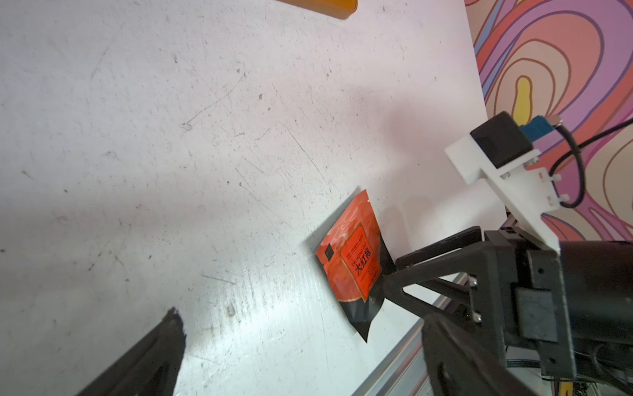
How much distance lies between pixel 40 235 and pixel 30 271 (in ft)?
0.042

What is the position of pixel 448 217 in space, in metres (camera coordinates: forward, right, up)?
(0.341, 0.172, -0.023)

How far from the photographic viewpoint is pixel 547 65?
1.568ft

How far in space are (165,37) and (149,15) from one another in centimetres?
1.2

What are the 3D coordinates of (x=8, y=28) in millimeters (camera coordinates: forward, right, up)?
(92, -125, 64)

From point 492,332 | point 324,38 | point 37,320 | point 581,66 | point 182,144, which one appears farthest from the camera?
point 581,66

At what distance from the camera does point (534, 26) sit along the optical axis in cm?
47.8

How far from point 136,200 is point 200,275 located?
4.9 cm

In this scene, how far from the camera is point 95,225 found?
10.7 cm

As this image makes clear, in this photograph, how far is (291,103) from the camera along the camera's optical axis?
0.184m

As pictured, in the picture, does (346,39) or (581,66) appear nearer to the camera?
(346,39)

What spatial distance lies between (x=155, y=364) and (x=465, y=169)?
20.8 centimetres

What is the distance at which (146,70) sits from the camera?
0.124 meters

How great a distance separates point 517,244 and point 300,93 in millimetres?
181

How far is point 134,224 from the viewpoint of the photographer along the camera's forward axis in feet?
0.382

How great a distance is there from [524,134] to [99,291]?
0.862ft

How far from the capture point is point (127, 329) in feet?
0.367

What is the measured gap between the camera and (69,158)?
10.2 centimetres

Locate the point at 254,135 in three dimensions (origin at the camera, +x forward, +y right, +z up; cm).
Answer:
(16.2, -4.1, 3.9)

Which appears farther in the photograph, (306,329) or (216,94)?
(306,329)

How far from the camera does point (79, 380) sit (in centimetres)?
10.0

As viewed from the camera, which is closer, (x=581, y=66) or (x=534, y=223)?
(x=534, y=223)

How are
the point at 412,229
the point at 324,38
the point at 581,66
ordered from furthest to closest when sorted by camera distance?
the point at 581,66
the point at 412,229
the point at 324,38
